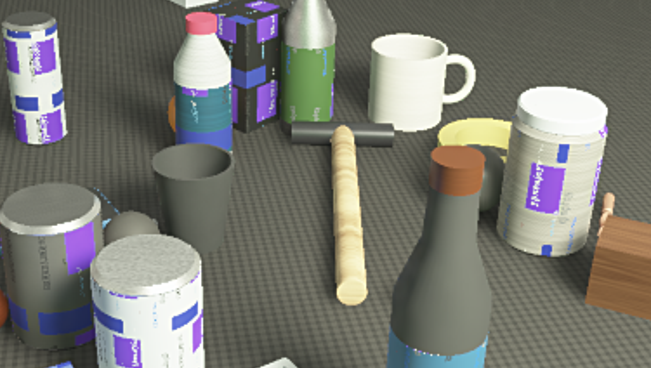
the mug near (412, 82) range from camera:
43.3 inches
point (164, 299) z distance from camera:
25.5 inches
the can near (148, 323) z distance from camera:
25.7 inches
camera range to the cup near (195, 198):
33.3 inches
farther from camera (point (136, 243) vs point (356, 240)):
point (356, 240)
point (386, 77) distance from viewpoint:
43.6 inches
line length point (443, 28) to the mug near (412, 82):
14.5 inches
